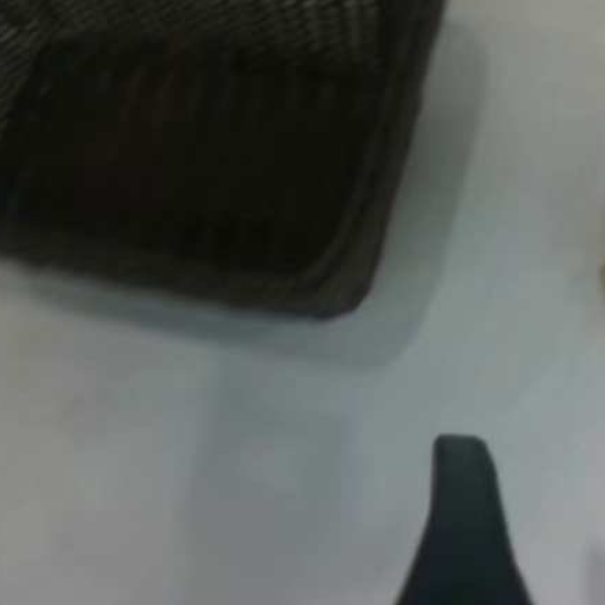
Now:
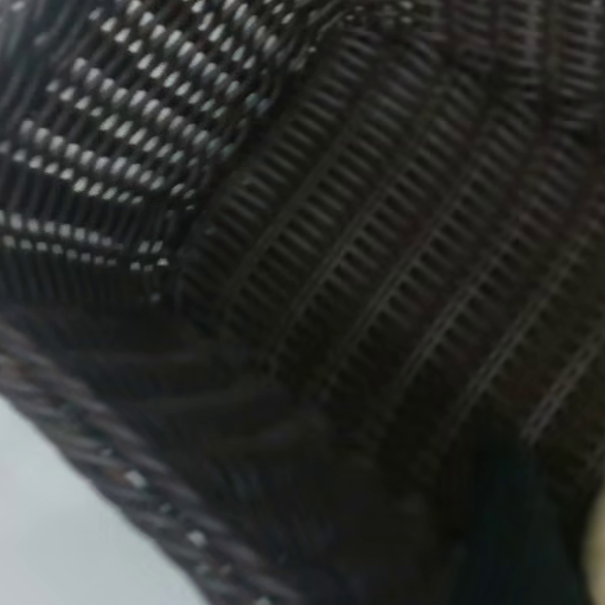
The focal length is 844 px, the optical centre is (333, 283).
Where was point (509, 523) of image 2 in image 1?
on the gripper
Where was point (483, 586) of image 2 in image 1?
on the gripper
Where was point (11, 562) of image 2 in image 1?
out of view
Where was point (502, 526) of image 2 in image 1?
on the gripper
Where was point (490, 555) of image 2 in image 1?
on the gripper
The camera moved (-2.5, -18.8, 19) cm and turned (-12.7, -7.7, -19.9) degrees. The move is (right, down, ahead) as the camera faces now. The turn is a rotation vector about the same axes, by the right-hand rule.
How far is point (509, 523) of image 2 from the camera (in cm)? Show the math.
Same point in image 1: it moves with the camera, so can't triangulate
Depth by eye ≈ 9.8 cm
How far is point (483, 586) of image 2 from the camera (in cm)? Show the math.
Same point in image 1: it moves with the camera, so can't triangulate
Depth by eye ≈ 8.6 cm
